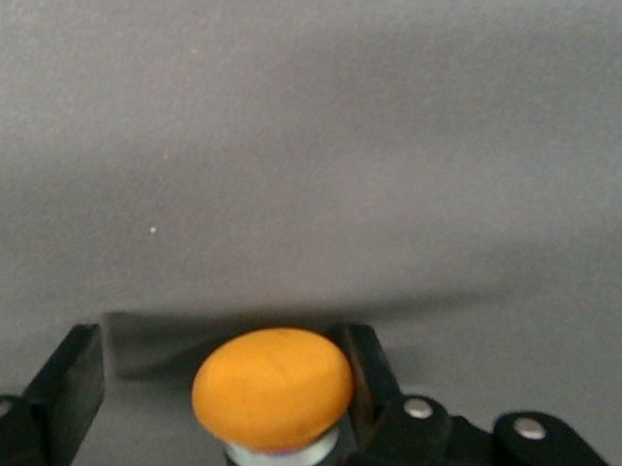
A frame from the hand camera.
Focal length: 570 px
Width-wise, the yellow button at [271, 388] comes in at 3.7 centimeters.
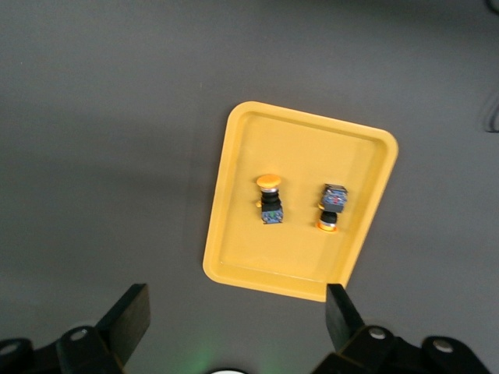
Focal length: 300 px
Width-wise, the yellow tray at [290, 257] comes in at 26.7 centimeters.
